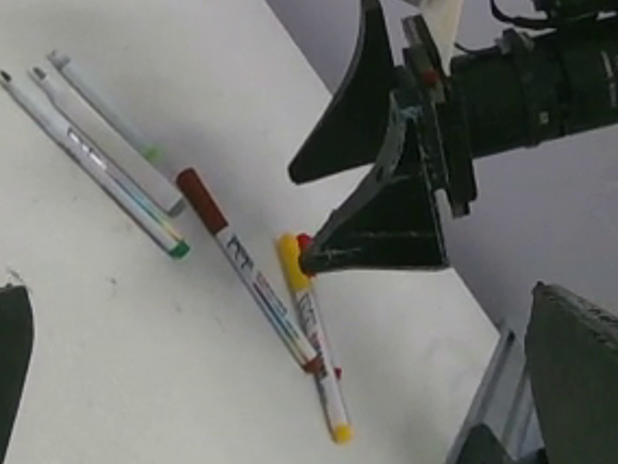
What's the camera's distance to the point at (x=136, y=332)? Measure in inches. 16.0 inches
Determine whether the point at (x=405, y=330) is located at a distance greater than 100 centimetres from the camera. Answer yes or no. No
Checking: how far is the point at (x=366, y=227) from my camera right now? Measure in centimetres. 44.2 centimetres
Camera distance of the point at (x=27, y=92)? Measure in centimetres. 43.0 centimetres
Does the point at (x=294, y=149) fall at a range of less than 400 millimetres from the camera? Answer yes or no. No
